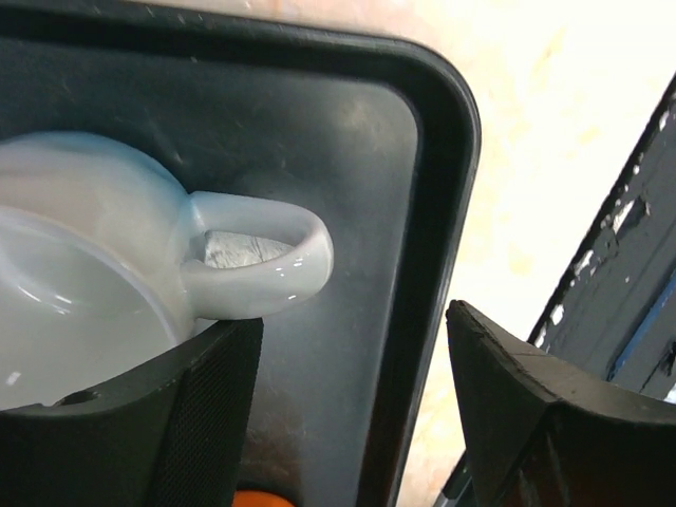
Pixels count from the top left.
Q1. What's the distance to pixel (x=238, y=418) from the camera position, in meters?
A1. 0.120 m from the camera.

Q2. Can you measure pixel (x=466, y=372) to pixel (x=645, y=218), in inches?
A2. Roughly 6.7 in in a straight line.

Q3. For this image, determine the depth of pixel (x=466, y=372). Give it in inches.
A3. 4.8 in, roughly.

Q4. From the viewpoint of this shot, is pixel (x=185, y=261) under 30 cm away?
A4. yes

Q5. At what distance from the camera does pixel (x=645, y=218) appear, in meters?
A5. Estimated at 0.226 m.

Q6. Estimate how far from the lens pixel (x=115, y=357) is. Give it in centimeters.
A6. Roughly 17.1 cm from the viewpoint.

